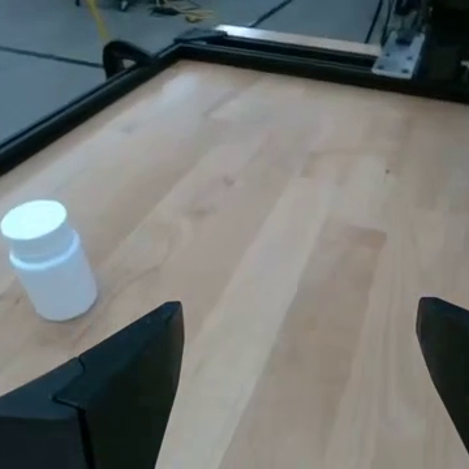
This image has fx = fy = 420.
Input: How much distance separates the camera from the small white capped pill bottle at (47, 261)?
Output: That's 24 centimetres.
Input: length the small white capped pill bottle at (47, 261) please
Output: Roughly 8 centimetres.
